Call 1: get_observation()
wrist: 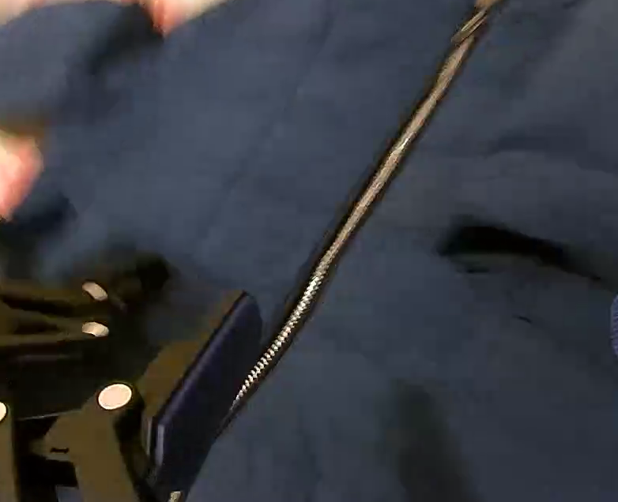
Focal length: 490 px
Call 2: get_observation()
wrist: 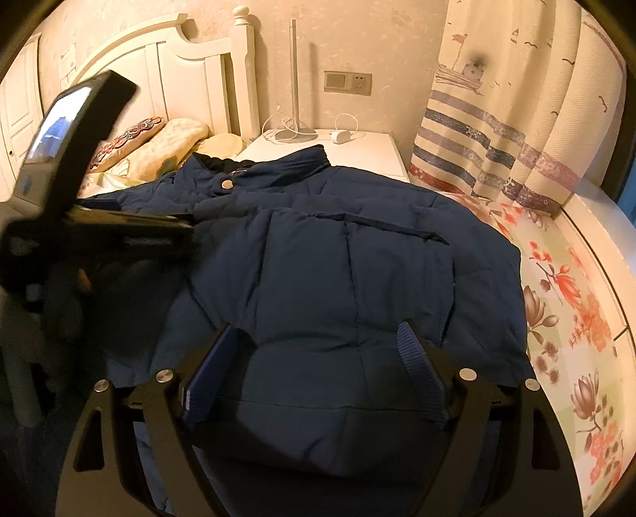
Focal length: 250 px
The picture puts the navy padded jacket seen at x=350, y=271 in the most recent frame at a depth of 131 mm.
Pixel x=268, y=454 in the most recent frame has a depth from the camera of 73 mm.
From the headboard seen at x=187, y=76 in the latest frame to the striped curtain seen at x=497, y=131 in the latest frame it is 1082 mm.
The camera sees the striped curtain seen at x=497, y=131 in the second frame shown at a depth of 356 mm.
